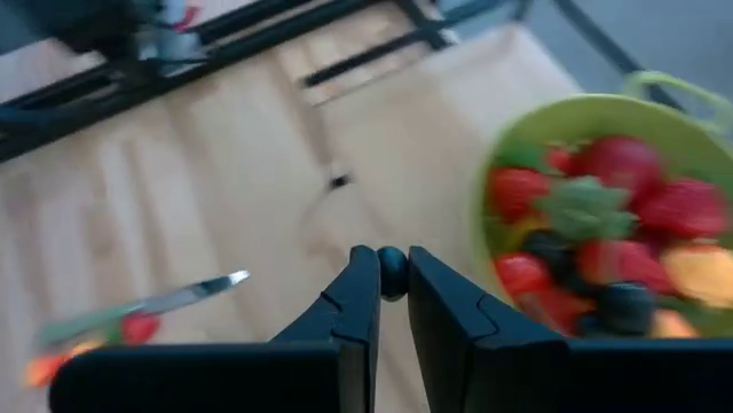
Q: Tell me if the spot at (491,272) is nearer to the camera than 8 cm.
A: Nope.
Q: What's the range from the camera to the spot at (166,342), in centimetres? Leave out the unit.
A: 37.8
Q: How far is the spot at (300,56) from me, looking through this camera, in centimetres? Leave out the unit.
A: 50.7
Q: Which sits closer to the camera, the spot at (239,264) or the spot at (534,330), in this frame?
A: spot at (534,330)
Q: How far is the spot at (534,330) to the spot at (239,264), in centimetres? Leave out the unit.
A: 38.2
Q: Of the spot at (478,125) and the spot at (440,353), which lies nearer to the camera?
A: spot at (440,353)
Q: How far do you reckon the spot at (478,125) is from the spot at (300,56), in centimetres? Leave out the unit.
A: 31.7
